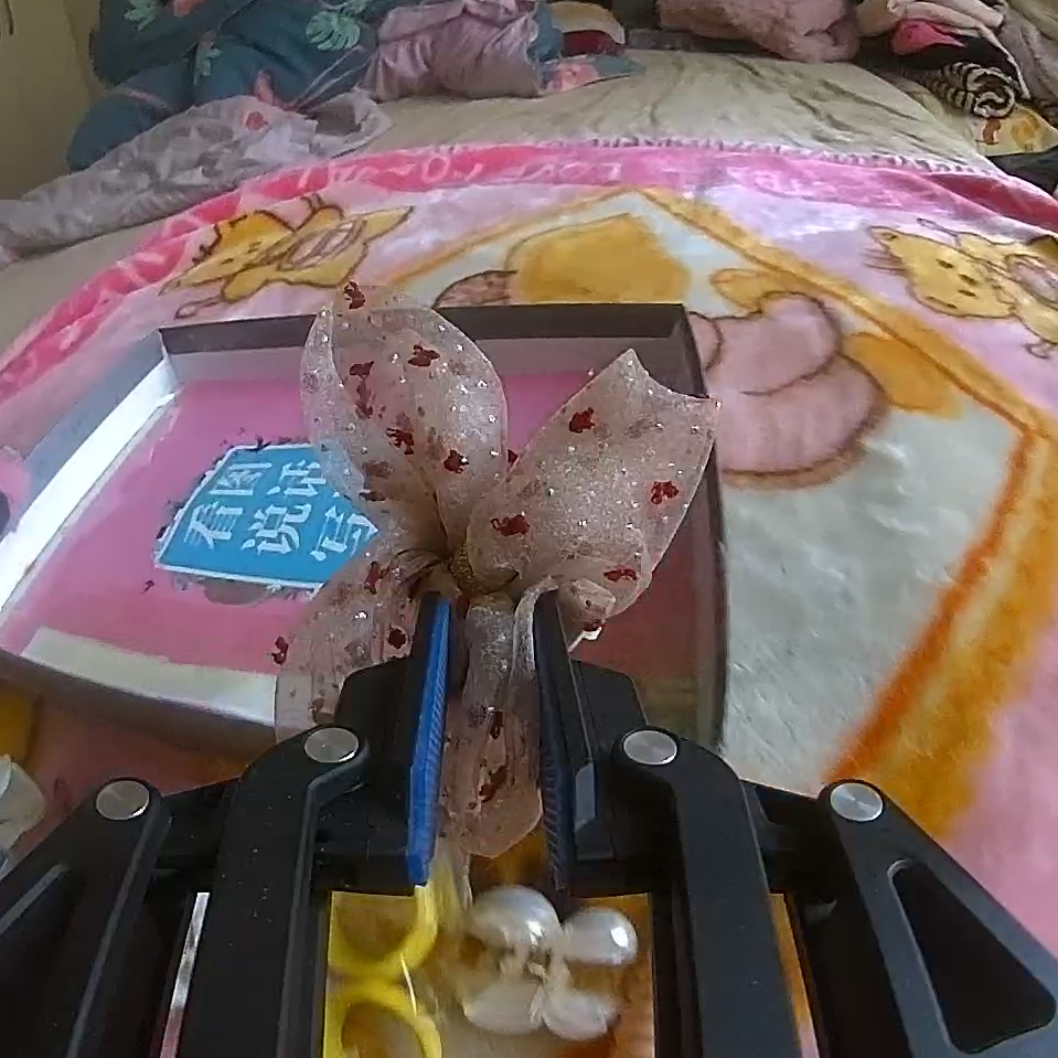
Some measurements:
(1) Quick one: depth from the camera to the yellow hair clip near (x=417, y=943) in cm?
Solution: 13.1
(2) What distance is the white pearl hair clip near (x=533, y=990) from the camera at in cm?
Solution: 11.9
